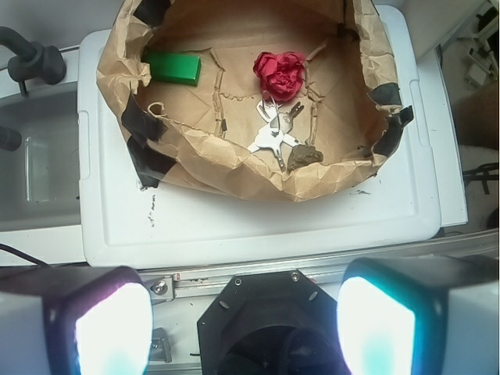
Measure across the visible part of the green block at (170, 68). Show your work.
Physical size ≈ 3.4 cm
Edges: (169, 82), (172, 53)
Size in pixels = √((172 − 169)² + (82 − 53)²) = 29 px
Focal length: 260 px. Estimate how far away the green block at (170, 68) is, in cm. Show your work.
Depth = focal length × physical size / size in pixels = 260 × 3.4 / 29 = 30.5 cm
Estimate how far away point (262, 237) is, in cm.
29.4
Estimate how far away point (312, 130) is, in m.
0.30
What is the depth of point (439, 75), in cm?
31.0
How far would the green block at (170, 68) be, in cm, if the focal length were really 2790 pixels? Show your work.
Depth = focal length × physical size / size in pixels = 2790 × 3.4 / 29 = 327.1 cm
